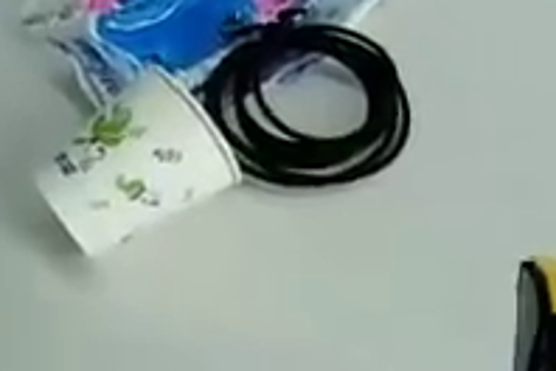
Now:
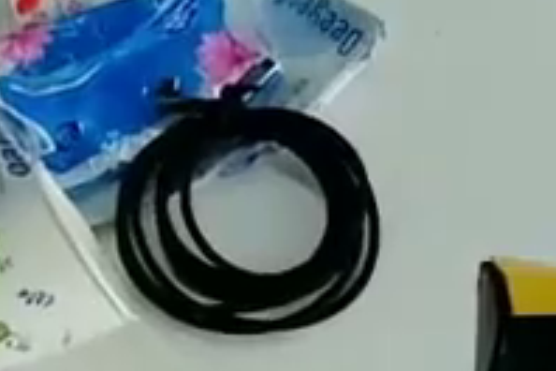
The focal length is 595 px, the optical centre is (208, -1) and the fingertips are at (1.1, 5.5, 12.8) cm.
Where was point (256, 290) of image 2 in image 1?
[325, 152]
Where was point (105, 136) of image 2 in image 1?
[181, 62]
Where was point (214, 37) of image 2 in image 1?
out of view
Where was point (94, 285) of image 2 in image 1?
[212, 140]
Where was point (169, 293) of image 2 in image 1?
[254, 164]
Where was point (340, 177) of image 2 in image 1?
[374, 69]
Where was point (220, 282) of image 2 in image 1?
[295, 150]
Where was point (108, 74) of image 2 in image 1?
[185, 9]
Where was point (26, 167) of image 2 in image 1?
[122, 87]
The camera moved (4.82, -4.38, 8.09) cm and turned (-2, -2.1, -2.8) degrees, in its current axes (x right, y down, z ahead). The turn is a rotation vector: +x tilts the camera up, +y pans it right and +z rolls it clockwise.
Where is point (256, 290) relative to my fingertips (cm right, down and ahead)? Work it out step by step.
Match in image 1: (325, 152)
Lens distortion: too large to triangulate
Depth by eye ≈ 21.4 cm
Right of the camera ≈ 1.9 cm
Down from the camera ≈ 11.5 cm
From the fingertips = (right, down, depth) - fingertips = (1.9, 11.5, 21.4) - (1.1, 5.5, 12.8) = (0.8, 6.0, 8.6) cm
Between the fingers? no
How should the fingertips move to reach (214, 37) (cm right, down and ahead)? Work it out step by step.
Match in image 1: out of view, so can't triangulate
Depth by eye ≈ 31.3 cm
Right of the camera = (x - centre x) × depth / focal length = (214 - 208) × 31.3 / 595 = 0.3 cm
Down from the camera = (y - centre y) × depth / focal length = (37 - (-1)) × 31.3 / 595 = 2.0 cm
From the fingertips = (right, down, depth) - fingertips = (0.3, 2.0, 31.3) - (1.1, 5.5, 12.8) = (-0.8, -3.5, 18.5) cm
Between the fingers? no
